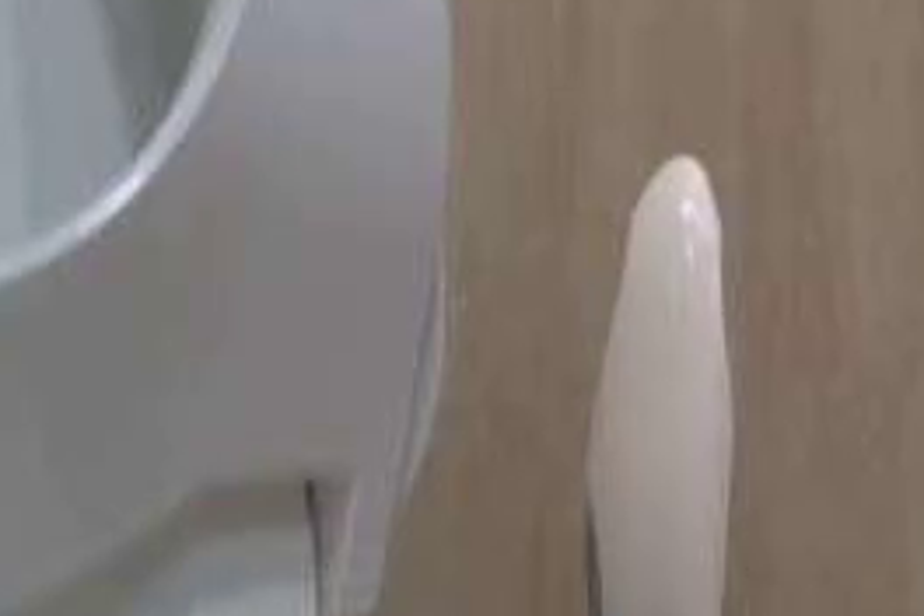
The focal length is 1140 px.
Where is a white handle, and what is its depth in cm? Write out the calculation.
Position in the image: (663, 390)
Endpoints: (596, 554), (722, 554)
Apparent size = 722 - 596 = 126 px
Real size ≈ 1.9 cm
Distance = focal length * real size / apparent size = 1140 * 1.9 / 126 = 17.2 cm
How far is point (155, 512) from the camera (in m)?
0.332
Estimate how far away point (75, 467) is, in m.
0.305
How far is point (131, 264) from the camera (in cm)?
29.6
